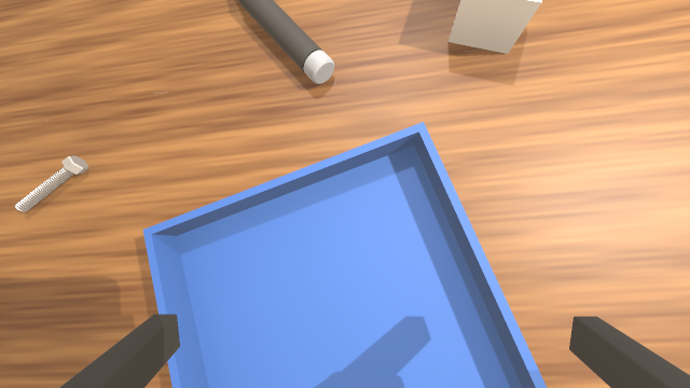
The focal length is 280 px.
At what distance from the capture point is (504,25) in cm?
13.1

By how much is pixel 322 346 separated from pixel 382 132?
10.7cm

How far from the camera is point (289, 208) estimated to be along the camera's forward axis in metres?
0.141

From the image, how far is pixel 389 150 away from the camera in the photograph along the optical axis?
0.134 meters

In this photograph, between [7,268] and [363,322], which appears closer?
[363,322]

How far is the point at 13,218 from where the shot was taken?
0.532 feet

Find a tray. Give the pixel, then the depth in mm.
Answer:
[339,281], 131 mm

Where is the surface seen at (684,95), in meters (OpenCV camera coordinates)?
(0.160, -0.047, 0.132)

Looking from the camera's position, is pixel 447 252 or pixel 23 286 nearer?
pixel 447 252

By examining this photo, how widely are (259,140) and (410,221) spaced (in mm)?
91

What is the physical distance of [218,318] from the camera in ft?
0.441

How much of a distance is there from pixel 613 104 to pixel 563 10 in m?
0.057

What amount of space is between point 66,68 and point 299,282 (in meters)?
0.205

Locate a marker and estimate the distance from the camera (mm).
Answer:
[291,39], 146 mm

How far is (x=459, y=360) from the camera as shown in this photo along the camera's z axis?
11.9 cm

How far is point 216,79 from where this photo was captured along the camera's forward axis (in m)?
0.164

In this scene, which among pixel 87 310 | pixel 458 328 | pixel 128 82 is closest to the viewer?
pixel 458 328

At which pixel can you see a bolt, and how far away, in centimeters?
(53, 182), 15.6 centimeters

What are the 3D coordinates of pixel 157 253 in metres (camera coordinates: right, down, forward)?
(-0.086, 0.027, 0.128)

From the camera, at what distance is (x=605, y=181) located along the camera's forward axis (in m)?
0.129
